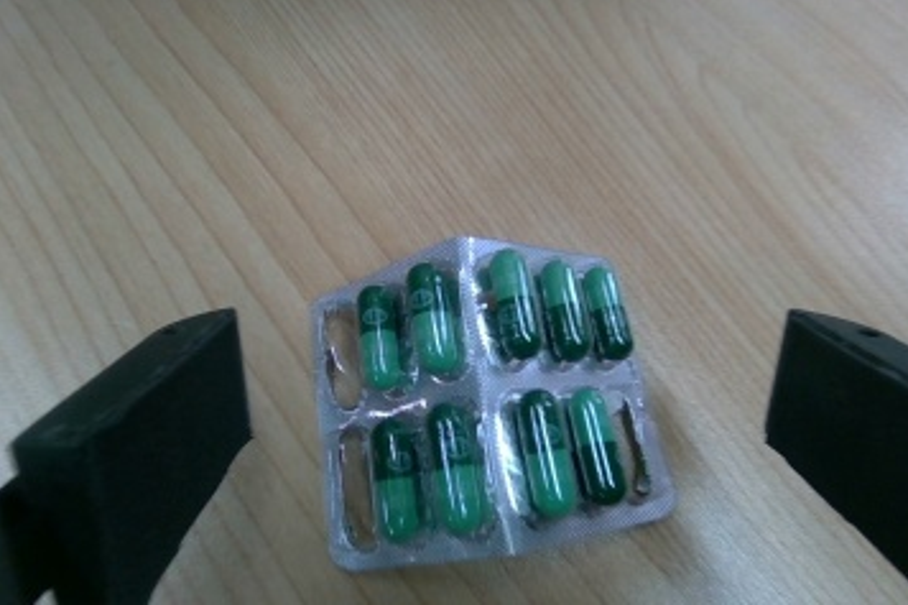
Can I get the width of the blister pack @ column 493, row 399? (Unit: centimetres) 6.9 centimetres.
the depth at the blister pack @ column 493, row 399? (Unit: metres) 0.097 metres.
